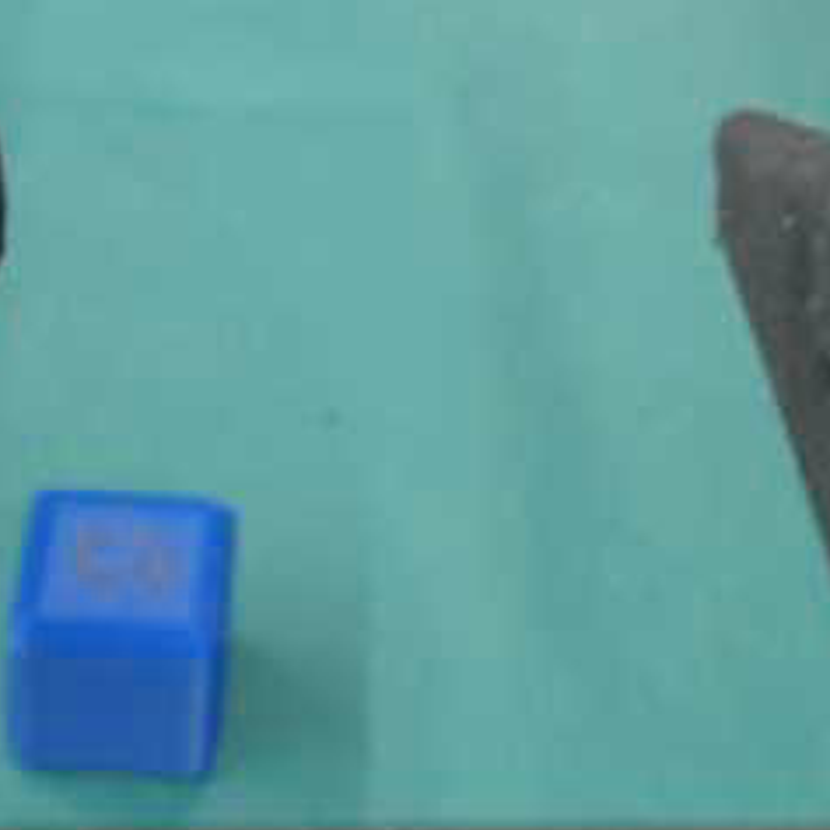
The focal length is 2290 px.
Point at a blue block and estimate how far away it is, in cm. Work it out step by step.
Position in the image: (120, 604)
Edge pixels: (111, 770), (127, 493)
Size in pixels = sqrt((127 - 111)**2 + (770 - 493)**2) = 277 px
Real size ~ 5.1 cm
Depth = focal length * real size / size in pixels = 2290 * 5.1 / 277 = 42.2 cm
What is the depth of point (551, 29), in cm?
61.6
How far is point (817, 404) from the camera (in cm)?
13.8
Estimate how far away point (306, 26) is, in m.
0.607
